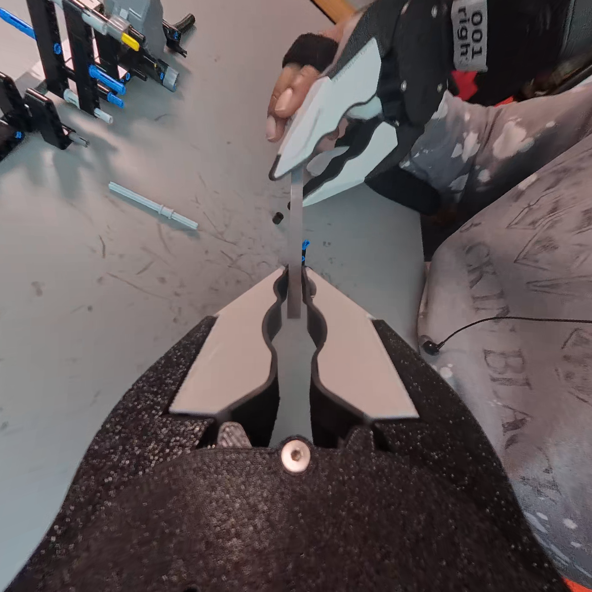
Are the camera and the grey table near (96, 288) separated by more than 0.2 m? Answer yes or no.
no

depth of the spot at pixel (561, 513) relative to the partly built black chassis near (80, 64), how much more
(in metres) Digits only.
0.036

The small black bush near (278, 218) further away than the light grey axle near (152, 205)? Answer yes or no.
yes

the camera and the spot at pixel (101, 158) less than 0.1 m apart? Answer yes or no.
no

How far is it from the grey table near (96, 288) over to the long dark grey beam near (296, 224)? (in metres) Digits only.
0.116

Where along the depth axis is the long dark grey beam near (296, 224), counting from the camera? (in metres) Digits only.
0.148

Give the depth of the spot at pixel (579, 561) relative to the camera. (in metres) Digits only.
0.168

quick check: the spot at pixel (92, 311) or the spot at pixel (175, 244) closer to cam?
spot at pixel (92, 311)

